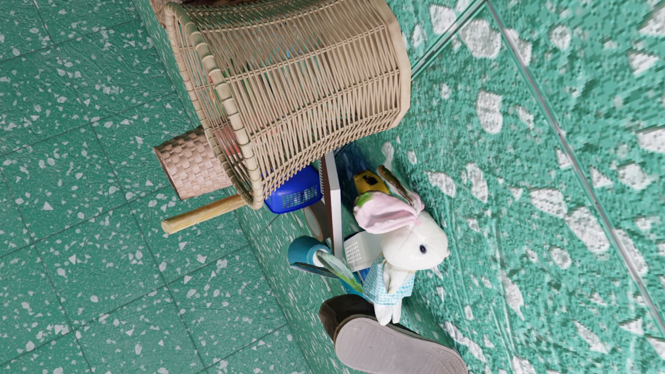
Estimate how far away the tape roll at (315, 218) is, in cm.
103.0
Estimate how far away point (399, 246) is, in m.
0.53
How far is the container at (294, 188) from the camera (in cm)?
94.4
